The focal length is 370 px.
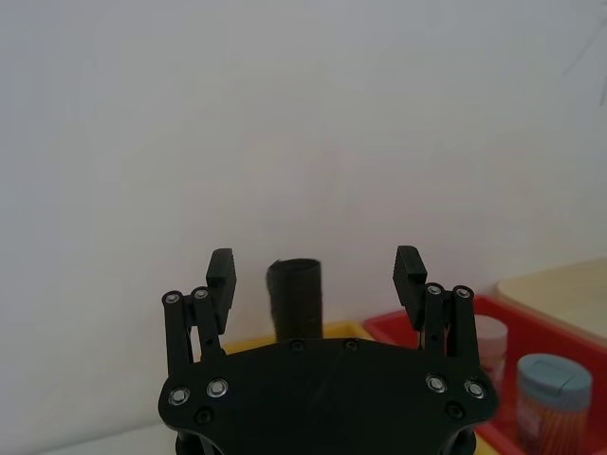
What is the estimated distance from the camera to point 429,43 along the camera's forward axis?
42.0 cm

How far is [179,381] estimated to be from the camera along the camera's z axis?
114 mm

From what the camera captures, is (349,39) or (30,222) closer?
(30,222)

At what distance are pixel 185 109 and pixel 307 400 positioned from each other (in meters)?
0.307

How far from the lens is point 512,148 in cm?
50.1

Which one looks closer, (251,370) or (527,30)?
(251,370)

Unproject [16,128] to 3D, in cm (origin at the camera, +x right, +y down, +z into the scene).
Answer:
(-23.0, -8.0, 29.6)

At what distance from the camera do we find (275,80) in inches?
14.51

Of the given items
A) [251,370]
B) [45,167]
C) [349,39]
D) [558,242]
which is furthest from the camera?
[558,242]

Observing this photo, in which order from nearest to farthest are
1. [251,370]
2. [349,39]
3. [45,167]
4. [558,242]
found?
[251,370]
[45,167]
[349,39]
[558,242]

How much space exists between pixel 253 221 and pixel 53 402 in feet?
0.852

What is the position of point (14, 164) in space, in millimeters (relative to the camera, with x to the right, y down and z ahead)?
(-233, -52, 298)

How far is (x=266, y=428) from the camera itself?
0.096 meters

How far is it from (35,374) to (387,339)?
347 mm

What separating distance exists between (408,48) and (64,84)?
1.124 ft

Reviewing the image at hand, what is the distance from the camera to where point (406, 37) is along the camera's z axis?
409 mm

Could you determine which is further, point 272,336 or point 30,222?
point 272,336

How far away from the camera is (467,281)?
0.500m

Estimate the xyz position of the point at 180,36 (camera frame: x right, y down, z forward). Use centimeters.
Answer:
(-10.9, -17.2, 33.2)

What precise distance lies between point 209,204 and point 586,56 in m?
0.531

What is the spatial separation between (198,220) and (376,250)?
8.09 inches

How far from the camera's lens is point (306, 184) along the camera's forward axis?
0.396m

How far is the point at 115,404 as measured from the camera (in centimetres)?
38.0
